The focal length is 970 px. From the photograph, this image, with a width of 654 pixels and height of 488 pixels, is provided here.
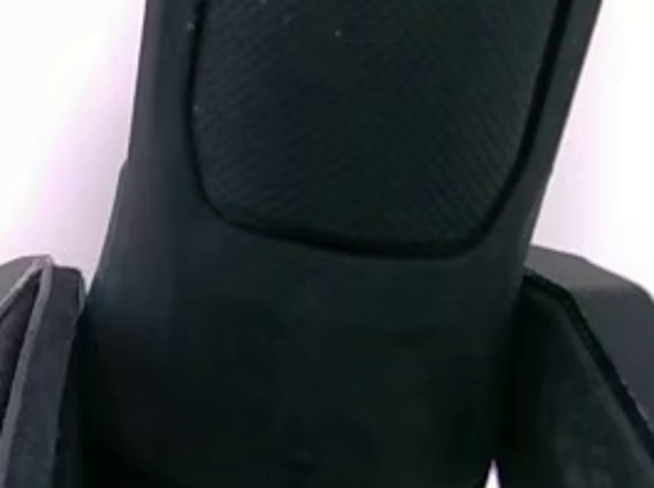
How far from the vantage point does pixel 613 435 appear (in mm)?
71

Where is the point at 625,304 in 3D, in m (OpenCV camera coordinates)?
(0.024, 0.005, 0.081)

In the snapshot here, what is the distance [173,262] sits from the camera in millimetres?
74

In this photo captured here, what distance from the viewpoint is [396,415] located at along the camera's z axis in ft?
0.254

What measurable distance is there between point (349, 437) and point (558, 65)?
32 millimetres

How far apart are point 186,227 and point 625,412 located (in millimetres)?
34

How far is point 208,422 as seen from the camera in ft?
0.252

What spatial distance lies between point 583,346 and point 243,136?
3.1 centimetres

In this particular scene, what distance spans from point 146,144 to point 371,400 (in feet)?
0.087

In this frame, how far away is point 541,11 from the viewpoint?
7.0 centimetres

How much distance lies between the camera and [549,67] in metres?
0.073

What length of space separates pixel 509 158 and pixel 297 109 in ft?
0.055

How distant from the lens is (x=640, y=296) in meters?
0.083

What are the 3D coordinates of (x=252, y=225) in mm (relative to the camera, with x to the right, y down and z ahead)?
(-6, -1, 71)

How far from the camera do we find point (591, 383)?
74 millimetres

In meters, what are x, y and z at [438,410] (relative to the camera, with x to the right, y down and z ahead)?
(0.009, 0.013, 0.079)

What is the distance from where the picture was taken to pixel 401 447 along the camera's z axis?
0.079m
